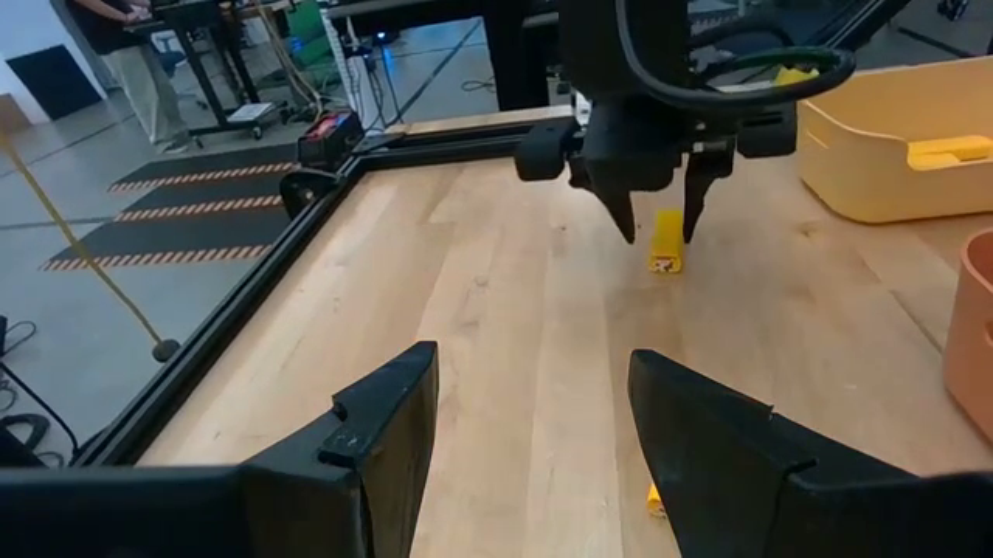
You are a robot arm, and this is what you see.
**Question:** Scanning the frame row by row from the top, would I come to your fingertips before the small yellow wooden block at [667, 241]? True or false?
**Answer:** false

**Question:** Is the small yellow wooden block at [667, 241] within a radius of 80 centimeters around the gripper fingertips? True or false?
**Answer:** true

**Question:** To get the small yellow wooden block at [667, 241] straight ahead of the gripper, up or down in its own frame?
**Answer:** down

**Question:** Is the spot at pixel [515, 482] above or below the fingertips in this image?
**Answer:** below

